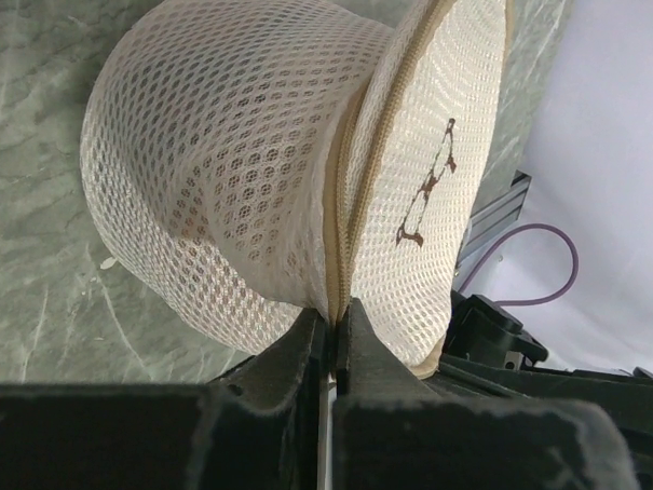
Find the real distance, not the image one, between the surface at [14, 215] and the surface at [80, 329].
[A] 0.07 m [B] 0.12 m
A
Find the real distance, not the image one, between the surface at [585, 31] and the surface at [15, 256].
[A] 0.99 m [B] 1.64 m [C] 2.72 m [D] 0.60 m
D
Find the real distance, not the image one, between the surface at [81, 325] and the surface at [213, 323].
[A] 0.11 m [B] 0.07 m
A
